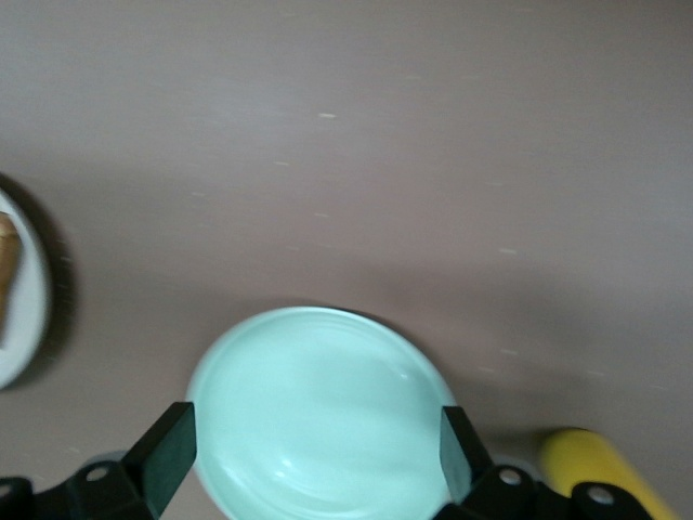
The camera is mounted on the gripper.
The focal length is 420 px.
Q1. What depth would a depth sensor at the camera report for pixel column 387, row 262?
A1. About 30.2 cm.

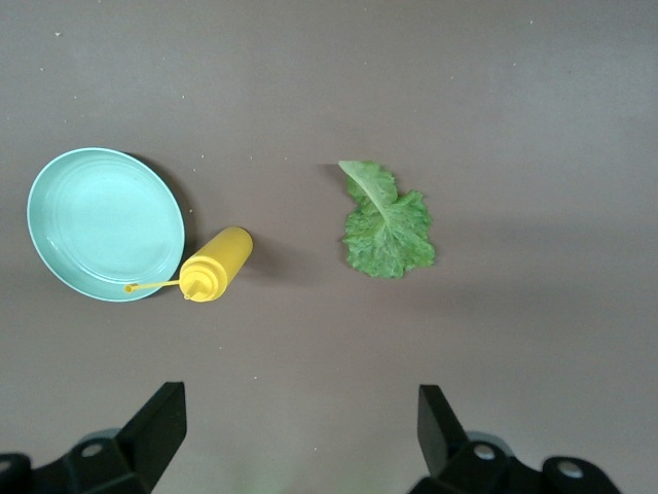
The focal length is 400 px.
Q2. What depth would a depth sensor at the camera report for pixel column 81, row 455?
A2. About 10.2 cm.

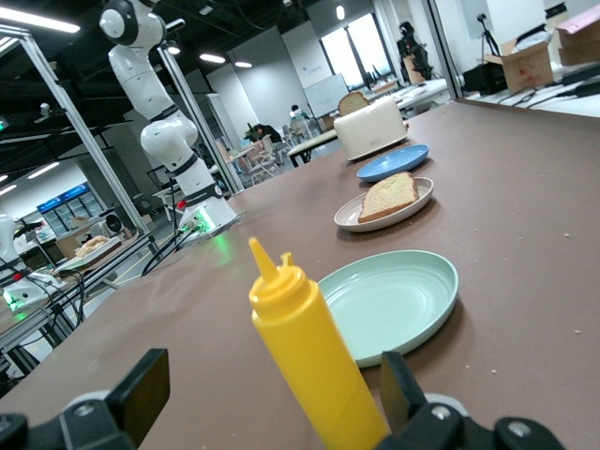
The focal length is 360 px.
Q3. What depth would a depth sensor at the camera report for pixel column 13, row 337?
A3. About 129.2 cm.

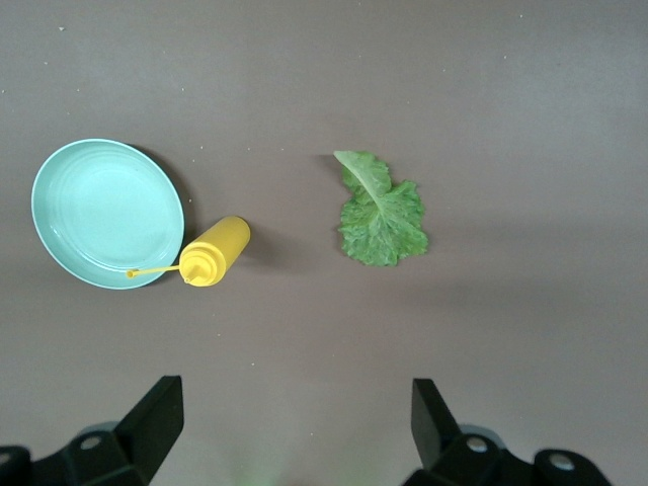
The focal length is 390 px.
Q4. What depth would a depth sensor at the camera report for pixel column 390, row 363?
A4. About 57.8 cm.

